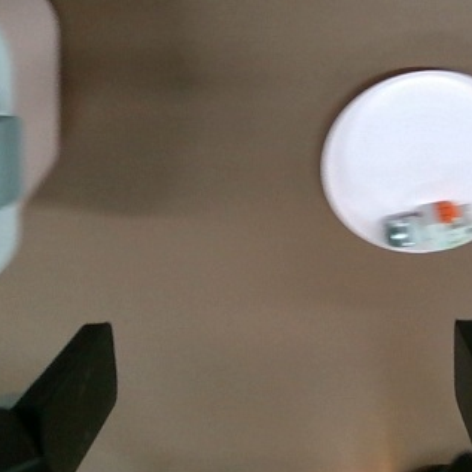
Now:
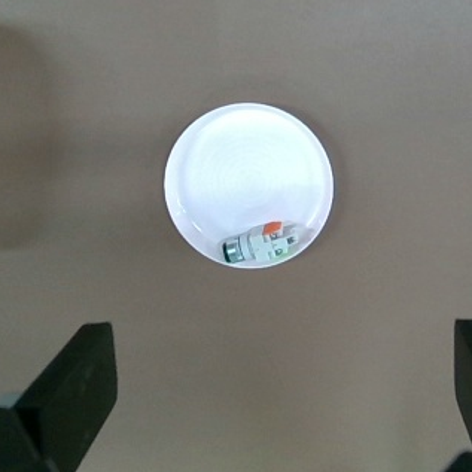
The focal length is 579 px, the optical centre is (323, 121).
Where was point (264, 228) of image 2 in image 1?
[434, 209]
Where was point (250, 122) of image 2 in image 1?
[431, 91]
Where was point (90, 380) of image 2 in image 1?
on the gripper
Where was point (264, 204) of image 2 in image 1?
[435, 181]
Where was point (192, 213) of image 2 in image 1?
[351, 189]
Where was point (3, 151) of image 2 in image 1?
[123, 108]
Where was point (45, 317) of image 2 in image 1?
[174, 284]
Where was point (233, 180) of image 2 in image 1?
[401, 154]
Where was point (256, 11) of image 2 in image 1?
out of view
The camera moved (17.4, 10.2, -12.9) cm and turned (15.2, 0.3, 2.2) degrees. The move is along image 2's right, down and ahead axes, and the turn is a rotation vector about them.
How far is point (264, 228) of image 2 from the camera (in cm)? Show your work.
In image 1: (434, 209)
Lens distortion: small
With the camera's turn undone = (434, 209) rotated by (-15.2, -0.3, -2.2) degrees = (446, 372)
Shift in x = 446 - 264 = 182 px
Pixels from centre = 446 - 323 = 123 px
Depth = (focal length × move right - pixels from centre × move ahead) / shift = (579 × 17.4 - 123 × (-12.9)) / 182 = (10074.6 - (-1586.7)) / 182 = 11661.3 / 182 = 64.1 cm
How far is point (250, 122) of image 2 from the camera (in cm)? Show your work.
In image 1: (431, 91)
Lens distortion: small
With the camera's turn undone = (431, 91) rotated by (-15.2, -0.3, -2.2) degrees = (432, 242)
Shift in x = 432 - 250 = 182 px
Pixels from centre = 432 - 323 = 109 px
Depth = (focal length × move right - pixels from centre × move ahead) / shift = (579 × 17.4 - 109 × (-12.9)) / 182 = (10074.6 - (-1406.1)) / 182 = 11480.7 / 182 = 63.1 cm
